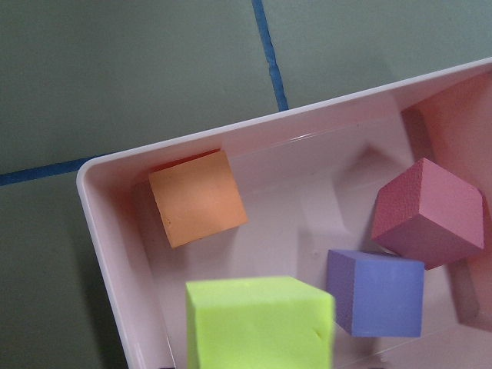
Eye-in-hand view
If a detector's box slid from the orange block at pixel (197, 196) onto the purple block at pixel (377, 288) by mistake, did it slide right or left? Format: JSON

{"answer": "right"}

If the orange block at pixel (197, 196) started tipping sideways toward the purple block at pixel (377, 288), which side of the orange block at pixel (197, 196), left or right as the camera sees it, would need a brace? Format: JSON

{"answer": "right"}

